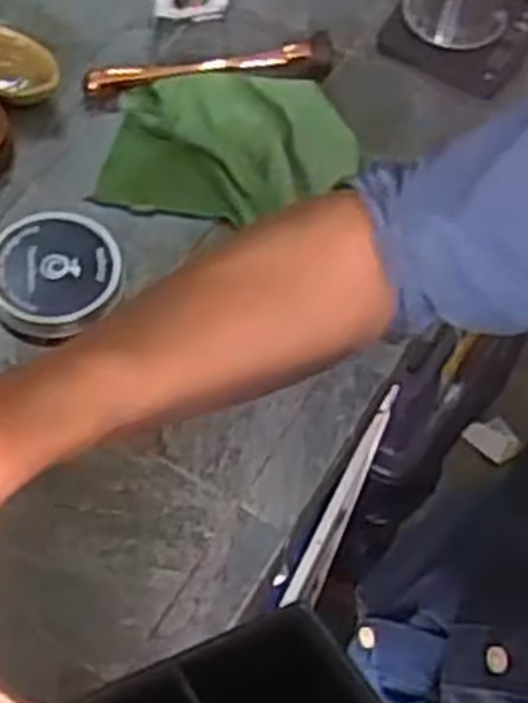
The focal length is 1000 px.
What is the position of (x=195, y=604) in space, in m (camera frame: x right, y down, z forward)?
(-0.047, 0.171, 0.676)

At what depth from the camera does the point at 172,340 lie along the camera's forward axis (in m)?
0.399

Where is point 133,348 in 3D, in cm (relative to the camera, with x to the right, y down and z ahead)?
(-5.1, -0.1, 39.0)

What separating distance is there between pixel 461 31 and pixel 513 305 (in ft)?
1.782

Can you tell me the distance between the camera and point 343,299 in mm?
463

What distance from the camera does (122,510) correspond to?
700 mm

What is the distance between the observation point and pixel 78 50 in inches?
36.09

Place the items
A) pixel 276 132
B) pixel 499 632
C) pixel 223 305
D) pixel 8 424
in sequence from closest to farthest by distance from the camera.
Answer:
pixel 8 424
pixel 223 305
pixel 499 632
pixel 276 132

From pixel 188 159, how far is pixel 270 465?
0.279 meters

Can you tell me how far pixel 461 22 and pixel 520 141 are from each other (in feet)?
1.860

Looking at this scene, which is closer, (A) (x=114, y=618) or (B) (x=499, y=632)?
(B) (x=499, y=632)

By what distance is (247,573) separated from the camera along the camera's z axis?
0.696 m

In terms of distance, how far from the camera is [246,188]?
2.772ft

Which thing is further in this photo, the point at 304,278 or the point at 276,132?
the point at 276,132

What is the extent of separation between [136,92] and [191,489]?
372 millimetres

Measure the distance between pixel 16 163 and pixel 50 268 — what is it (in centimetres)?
23.5

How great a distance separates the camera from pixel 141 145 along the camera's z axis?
85.8cm

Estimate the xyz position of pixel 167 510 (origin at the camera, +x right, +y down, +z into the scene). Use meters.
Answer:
(-0.069, 0.112, 0.706)

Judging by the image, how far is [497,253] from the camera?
16.81 inches

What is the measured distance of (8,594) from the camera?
66.0 cm

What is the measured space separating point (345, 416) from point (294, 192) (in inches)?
7.91

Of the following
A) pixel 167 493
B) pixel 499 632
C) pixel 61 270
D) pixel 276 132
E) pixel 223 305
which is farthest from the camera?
pixel 276 132

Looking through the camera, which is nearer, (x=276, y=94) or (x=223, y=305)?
(x=223, y=305)
